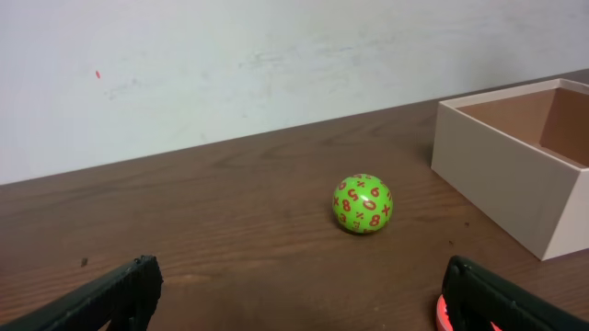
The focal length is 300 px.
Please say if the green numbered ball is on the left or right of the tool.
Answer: right
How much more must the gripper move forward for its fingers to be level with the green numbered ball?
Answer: 193mm
